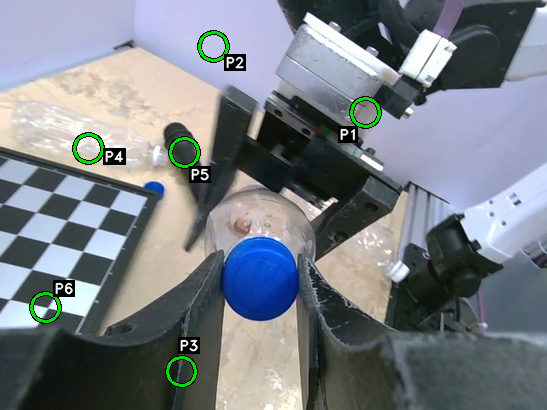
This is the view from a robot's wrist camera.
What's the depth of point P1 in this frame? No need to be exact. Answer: Depth: 0.17 meters.
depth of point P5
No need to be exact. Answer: Maybe 0.52 meters.
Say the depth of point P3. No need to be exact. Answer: I'd say 0.08 meters.
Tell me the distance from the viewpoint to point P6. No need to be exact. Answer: Maybe 0.33 meters.
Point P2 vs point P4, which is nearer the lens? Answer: Point P4, by the look of it.
